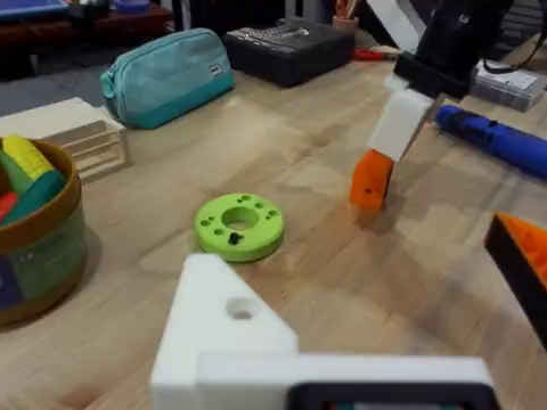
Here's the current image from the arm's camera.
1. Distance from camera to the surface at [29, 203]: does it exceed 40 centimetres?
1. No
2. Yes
1.
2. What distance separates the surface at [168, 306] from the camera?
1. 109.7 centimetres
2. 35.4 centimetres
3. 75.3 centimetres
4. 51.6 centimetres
2.
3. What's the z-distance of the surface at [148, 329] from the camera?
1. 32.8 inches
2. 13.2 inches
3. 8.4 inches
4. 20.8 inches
2.
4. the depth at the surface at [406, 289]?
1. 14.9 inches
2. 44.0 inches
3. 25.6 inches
1.
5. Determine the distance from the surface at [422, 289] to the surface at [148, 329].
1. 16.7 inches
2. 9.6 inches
2.
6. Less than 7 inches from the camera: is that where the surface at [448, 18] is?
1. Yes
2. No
2.
